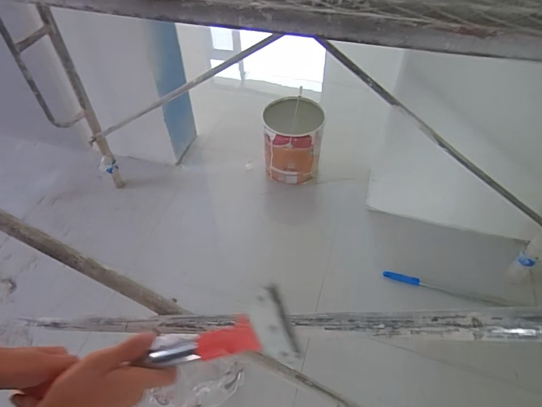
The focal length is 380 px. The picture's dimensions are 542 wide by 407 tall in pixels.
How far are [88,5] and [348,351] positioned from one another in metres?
1.487

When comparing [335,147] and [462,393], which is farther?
[335,147]

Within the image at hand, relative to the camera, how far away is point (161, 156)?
6.743 feet

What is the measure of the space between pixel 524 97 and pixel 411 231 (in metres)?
0.702

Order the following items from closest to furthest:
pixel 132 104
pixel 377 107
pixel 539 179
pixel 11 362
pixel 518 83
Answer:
1. pixel 11 362
2. pixel 518 83
3. pixel 539 179
4. pixel 132 104
5. pixel 377 107

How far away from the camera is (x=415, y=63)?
54.12 inches

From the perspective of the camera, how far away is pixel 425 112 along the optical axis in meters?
1.541

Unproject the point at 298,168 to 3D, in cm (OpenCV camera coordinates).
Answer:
(13.7, -17.6, 190.5)

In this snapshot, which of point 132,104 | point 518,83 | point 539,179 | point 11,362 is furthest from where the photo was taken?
point 132,104

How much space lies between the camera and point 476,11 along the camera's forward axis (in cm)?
59.1

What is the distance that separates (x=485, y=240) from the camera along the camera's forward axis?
62.86 inches

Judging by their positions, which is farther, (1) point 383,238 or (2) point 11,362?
(1) point 383,238

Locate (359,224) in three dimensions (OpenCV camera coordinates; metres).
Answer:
(0.434, 0.101, 1.888)

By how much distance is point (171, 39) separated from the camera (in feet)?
5.270

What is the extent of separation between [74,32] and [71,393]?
1695 mm

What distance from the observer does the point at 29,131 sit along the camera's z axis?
7.144ft

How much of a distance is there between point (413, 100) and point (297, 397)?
1.190 meters

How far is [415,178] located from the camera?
1.741 m

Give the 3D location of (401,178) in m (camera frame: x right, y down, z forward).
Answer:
(0.603, -0.114, 1.795)

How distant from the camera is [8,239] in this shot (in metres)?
1.730

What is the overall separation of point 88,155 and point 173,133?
611 mm

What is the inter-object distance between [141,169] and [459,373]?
5.838ft

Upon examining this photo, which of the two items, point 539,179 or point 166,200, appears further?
point 166,200
